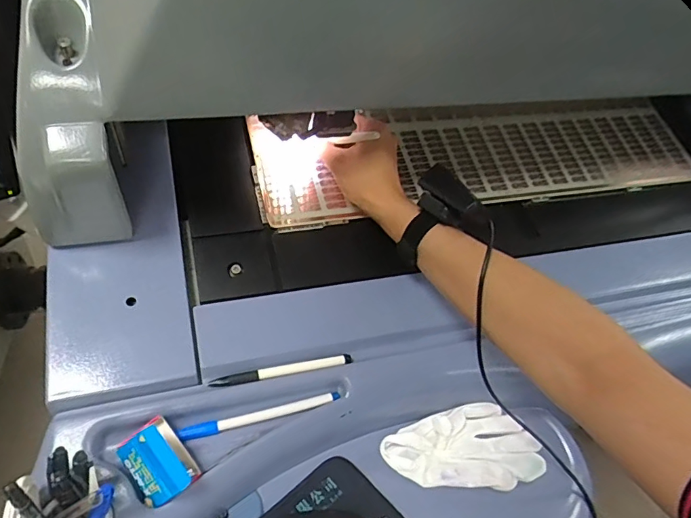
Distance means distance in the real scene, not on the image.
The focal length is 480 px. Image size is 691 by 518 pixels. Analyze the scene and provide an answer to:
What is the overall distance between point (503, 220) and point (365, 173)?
0.201 m

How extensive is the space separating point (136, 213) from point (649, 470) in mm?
459

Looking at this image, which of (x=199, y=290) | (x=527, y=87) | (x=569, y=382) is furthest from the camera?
(x=527, y=87)

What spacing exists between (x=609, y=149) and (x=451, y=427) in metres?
0.434

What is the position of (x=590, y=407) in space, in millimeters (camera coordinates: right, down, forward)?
(165, 100, 334)

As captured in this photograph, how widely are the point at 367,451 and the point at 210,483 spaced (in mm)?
150

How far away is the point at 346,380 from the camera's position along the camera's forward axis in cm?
45.6

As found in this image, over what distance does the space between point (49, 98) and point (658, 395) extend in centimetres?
46.8

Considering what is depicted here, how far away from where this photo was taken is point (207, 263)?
1.572 ft

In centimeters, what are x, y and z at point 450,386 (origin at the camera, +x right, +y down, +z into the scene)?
(10.8, 13.2, 50.4)

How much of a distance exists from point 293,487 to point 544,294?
27.6cm

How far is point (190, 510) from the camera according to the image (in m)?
0.376

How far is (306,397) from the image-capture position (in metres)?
0.446

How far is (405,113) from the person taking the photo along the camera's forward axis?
61.4cm

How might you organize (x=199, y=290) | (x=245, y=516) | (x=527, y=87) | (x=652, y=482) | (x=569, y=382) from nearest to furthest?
(x=652, y=482)
(x=569, y=382)
(x=245, y=516)
(x=199, y=290)
(x=527, y=87)

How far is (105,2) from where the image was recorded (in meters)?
0.399

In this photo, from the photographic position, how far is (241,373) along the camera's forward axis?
43.1cm

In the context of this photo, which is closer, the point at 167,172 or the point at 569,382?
the point at 569,382

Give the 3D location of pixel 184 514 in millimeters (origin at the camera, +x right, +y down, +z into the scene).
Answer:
(-127, 201, 373)

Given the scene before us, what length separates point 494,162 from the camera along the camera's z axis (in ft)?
1.999

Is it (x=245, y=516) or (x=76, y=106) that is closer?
(x=76, y=106)

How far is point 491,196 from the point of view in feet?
1.934

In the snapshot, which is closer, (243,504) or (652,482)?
(652,482)
